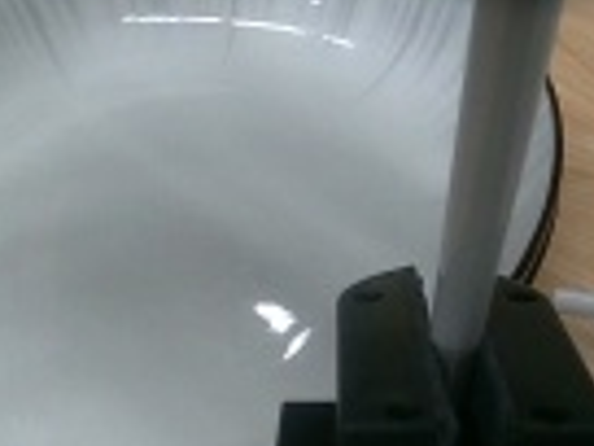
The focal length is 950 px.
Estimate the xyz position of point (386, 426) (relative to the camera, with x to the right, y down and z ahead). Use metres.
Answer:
(0.007, 0.017, 0.076)

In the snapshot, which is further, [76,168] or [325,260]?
[76,168]

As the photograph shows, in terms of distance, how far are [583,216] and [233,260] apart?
0.270 feet

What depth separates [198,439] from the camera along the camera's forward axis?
7.15 inches

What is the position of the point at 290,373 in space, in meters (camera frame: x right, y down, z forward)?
(-0.001, 0.031, 0.190)

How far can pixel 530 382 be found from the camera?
0.081 meters

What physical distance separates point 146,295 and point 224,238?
2.3 cm

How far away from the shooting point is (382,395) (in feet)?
0.267

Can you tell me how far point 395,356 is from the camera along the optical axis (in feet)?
0.291

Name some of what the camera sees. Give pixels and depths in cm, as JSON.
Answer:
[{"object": "wide shallow dish", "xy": [72, 225], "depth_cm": 23.2}, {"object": "chopstick", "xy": [500, 115], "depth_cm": 7.0}]

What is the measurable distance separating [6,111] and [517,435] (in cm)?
21.1

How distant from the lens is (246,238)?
0.221 meters

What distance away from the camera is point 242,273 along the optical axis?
214 mm

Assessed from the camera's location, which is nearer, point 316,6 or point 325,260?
point 325,260

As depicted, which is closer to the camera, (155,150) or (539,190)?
(539,190)

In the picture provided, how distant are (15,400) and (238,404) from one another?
1.87 inches

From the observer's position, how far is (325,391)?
7.31 inches

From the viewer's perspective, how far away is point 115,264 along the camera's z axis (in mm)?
222
